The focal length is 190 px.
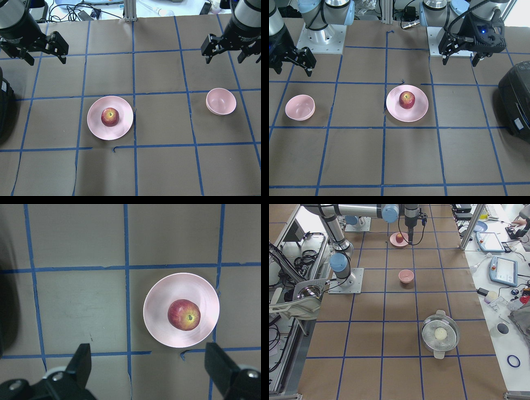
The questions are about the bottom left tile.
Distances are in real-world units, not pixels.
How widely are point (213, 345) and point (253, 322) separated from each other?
478 millimetres

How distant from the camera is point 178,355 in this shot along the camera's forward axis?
0.536 meters

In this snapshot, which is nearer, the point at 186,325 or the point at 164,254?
the point at 186,325

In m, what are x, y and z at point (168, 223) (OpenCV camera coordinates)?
(0.086, -0.192, 0.470)

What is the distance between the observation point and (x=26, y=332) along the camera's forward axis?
0.511m

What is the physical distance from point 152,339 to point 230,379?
0.423 meters

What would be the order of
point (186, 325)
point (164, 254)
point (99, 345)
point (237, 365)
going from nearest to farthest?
point (237, 365)
point (186, 325)
point (164, 254)
point (99, 345)

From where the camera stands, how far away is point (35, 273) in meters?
0.484

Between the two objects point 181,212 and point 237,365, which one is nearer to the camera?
point 237,365

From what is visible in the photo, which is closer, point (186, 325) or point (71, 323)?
point (186, 325)

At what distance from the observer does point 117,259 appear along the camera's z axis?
0.483 m

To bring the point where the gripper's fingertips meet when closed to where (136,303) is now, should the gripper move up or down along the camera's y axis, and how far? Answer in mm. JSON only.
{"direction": "up", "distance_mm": 32}

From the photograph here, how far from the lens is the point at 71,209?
458 mm

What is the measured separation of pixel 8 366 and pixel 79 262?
13.96 inches

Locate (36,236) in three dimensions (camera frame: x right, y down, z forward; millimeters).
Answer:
(-238, -160, 467)

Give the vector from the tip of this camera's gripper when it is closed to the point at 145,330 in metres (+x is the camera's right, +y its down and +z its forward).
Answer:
(0.021, 0.040, 0.361)

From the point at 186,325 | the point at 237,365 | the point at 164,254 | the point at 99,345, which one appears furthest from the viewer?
the point at 99,345

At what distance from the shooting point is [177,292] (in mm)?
498

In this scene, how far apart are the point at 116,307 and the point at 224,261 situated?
306 mm

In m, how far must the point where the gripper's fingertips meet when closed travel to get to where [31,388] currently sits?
0.089

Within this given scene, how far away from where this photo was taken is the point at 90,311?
1.661 ft

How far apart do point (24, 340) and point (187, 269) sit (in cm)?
47.5

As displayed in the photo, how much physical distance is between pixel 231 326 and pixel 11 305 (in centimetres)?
59.1

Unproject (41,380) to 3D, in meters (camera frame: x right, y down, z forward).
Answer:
(-0.050, 0.043, 0.102)

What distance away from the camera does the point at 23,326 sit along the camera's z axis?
508 millimetres

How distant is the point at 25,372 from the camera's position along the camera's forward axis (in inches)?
20.99

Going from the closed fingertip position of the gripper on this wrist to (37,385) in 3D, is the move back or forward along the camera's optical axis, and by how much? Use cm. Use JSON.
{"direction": "back", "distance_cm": 5.8}
